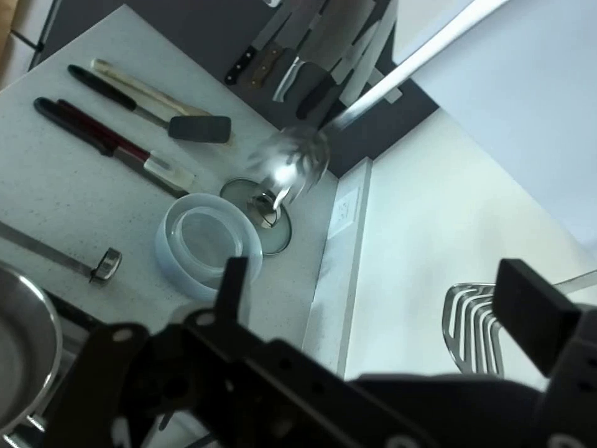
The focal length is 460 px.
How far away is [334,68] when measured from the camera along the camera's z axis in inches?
39.08

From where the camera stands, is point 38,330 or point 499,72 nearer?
point 499,72

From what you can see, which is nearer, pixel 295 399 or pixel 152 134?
pixel 295 399

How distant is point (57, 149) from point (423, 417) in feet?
2.450

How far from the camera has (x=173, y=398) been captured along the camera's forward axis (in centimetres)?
11.3

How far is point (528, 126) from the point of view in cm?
34.0

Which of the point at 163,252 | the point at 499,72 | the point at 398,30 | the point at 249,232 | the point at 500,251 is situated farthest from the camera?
the point at 249,232

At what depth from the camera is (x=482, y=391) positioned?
94 millimetres

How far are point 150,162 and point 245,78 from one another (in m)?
0.372

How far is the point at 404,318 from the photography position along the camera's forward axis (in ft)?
2.226

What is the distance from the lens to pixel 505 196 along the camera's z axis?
66.4cm

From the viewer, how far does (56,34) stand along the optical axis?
44.14 inches

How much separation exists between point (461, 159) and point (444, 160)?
44mm

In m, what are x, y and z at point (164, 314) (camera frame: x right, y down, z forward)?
(-0.201, 0.136, 0.678)

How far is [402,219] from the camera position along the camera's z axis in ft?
2.805

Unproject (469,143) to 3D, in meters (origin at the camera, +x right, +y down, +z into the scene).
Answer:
(0.307, -0.145, 0.832)

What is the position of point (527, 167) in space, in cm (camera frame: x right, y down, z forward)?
(17.8, -4.4, 36.1)

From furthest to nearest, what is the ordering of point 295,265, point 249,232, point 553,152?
1. point 295,265
2. point 249,232
3. point 553,152

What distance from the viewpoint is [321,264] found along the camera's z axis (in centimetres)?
96.8

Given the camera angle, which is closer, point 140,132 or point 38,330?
point 38,330

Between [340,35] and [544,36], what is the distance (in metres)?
0.703

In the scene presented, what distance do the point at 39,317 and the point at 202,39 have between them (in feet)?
2.488

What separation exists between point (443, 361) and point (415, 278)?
0.170 m
